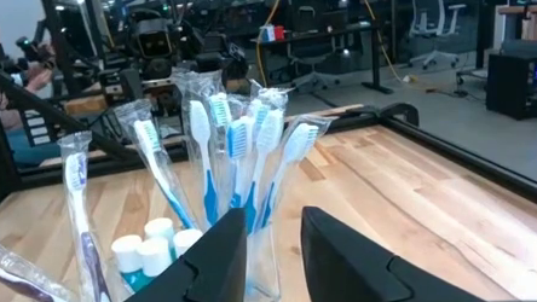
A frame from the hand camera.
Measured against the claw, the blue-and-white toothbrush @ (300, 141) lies right.
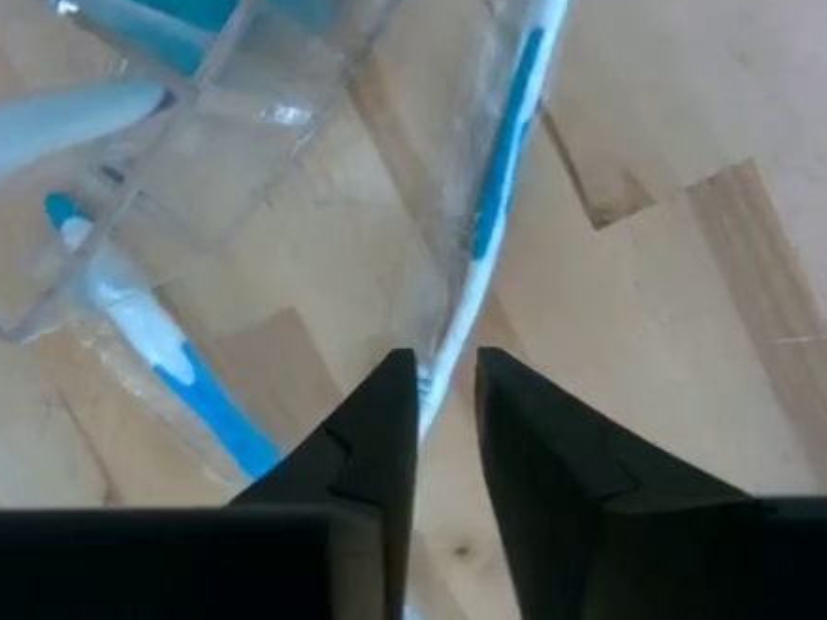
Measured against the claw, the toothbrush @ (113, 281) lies left.
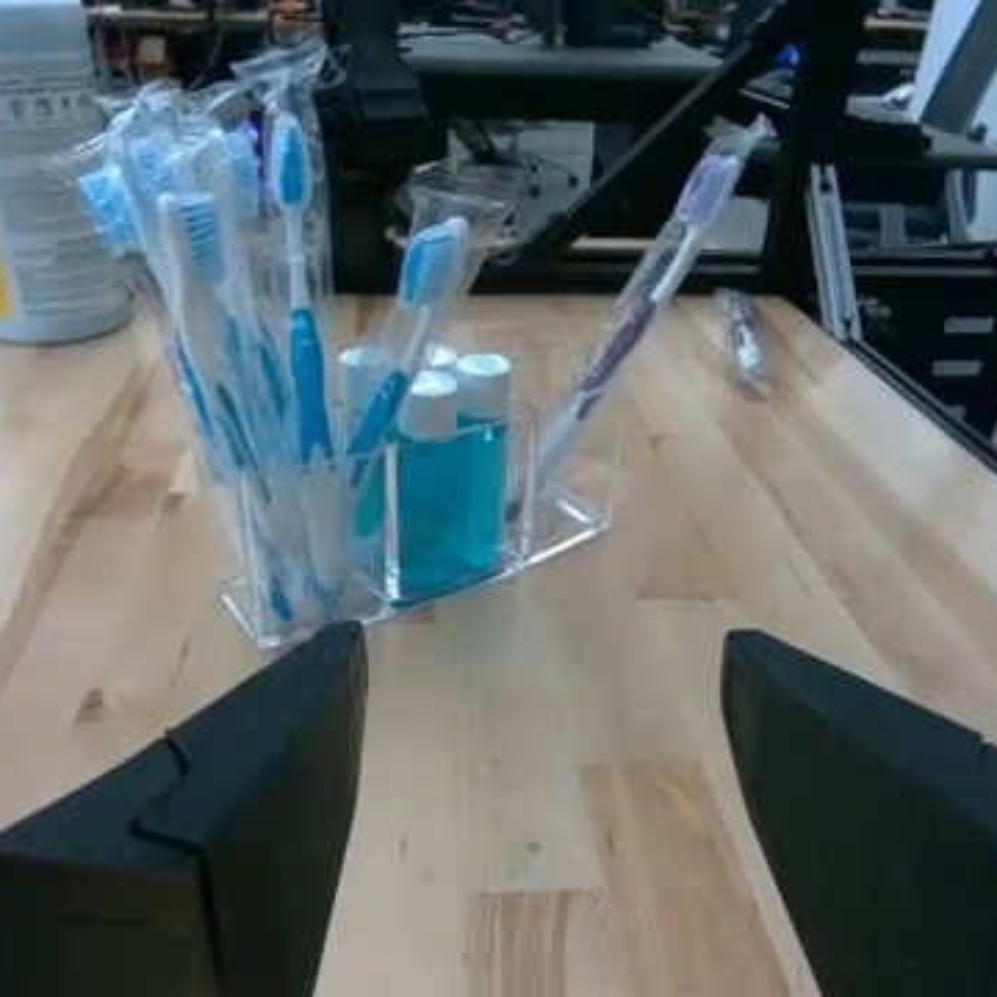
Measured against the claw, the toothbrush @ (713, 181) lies right.
